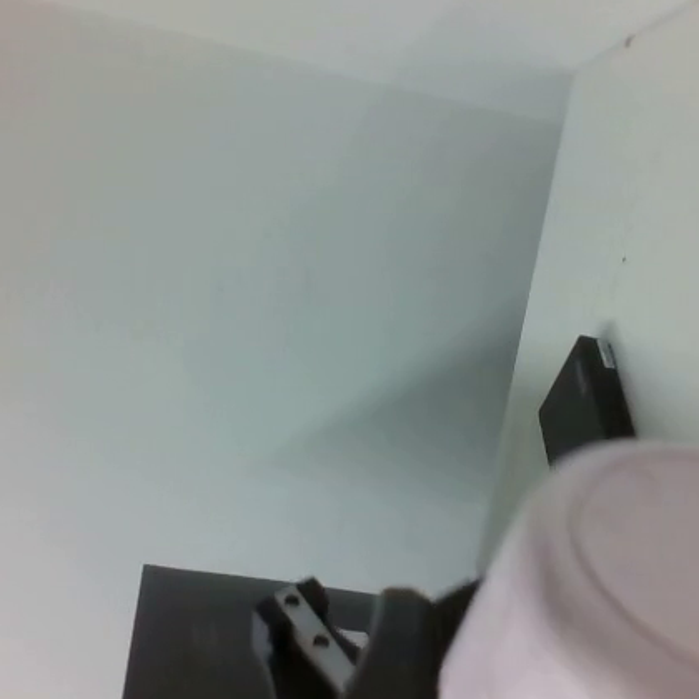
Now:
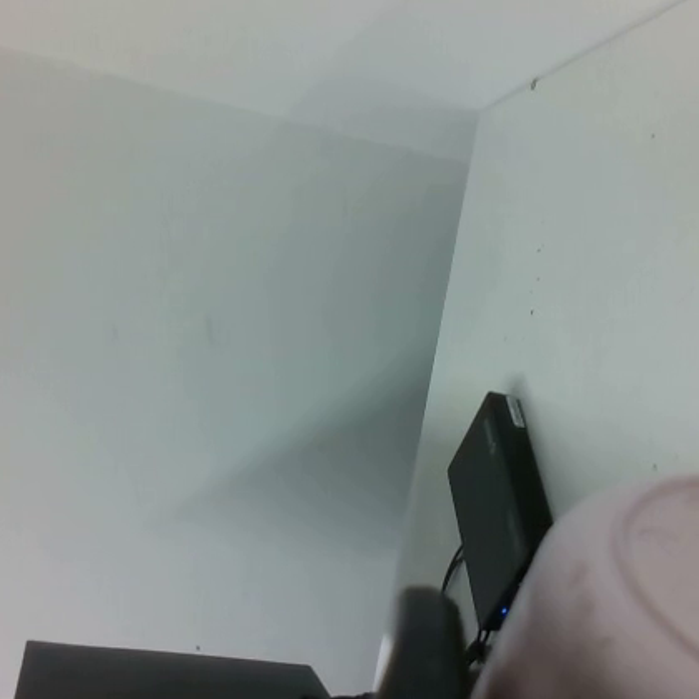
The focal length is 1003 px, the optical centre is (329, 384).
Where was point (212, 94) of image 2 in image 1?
[319, 57]
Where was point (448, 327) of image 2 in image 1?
[539, 280]
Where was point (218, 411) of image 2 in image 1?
[319, 358]
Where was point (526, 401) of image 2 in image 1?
[617, 345]
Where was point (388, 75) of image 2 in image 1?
[488, 36]
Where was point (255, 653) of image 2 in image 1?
[349, 586]
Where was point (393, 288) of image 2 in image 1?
[486, 244]
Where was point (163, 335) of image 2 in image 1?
[270, 285]
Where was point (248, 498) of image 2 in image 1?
[346, 441]
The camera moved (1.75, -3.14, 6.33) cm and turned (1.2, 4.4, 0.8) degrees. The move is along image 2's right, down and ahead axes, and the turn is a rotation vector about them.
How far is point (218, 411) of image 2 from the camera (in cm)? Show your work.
Same point in image 1: (319, 358)
Lens distortion: small
With the camera's turn undone = (319, 358) rotated by (-1.2, -4.4, -0.8) degrees = (242, 380)
Disparity in y = 380 - 411 = -31 px
Pixels from centre = 380 - 384 = -4 px
Depth = (focal length × move down - pixels from centre × move ahead) / disparity = (1003 × (-3.14) - (-4) × 6.33) / (-31) = (-3149.42 - (-25.32)) / (-31) = -3124.1 / (-31) = 100.8 cm
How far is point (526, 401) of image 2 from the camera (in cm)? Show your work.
Same point in image 1: (617, 345)
Lens distortion: small
With the camera's turn undone = (617, 345) rotated by (-1.2, -4.4, -0.8) degrees = (535, 363)
Disparity in y = 363 - 401 = -38 px
Pixels from centre = 363 - 384 = -21 px
Depth = (focal length × move down - pixels from centre × move ahead) / disparity = (1003 × (-3.14) - (-21) × 6.33) / (-38) = (-3149.42 - (-132.93)) / (-38) = -3016.49 / (-38) = 79.4 cm
